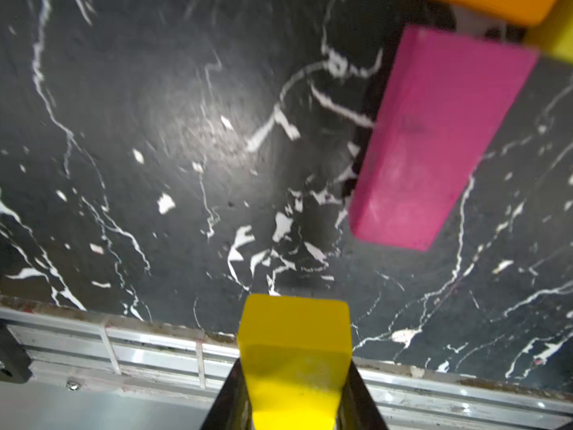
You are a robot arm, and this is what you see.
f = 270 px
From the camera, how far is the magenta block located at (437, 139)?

About 0.07 m

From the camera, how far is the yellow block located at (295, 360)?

About 0.07 m

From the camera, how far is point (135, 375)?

About 0.21 m

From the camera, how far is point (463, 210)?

About 0.10 m

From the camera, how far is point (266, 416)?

About 0.09 m

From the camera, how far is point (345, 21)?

About 0.07 m

